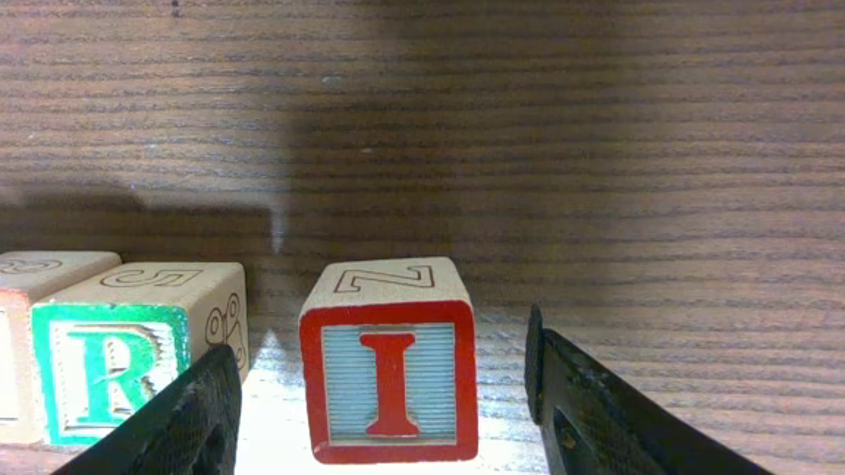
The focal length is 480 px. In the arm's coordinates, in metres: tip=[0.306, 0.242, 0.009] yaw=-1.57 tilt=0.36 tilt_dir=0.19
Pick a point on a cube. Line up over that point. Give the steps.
Cube: at (386, 314)
Spot straight below the gripper: (372, 384)
Offset right in the image ≈ 0.003 m
Offset up in the image ≈ 0.018 m
Image right, in the arm's axes = (cos(yaw), sin(yaw)) = (cos(-1.57), sin(-1.57)) = (0.001, -1.000)
Image up, in the arm's axes = (-sin(yaw), cos(yaw)) = (1.000, 0.001)
Move = offset right × image right + offset up × image up = 0.003 × (0.001, -1.000) + 0.018 × (1.000, 0.001) = (0.018, -0.003) m
New position = tip + move = (0.306, 0.242) + (0.018, -0.003) = (0.324, 0.239) m
Distance to move = √(0.018² + (-0.003)²) = 0.018 m
Lined up already (within 0.02 m)? 0.018 < 0.02, so yes
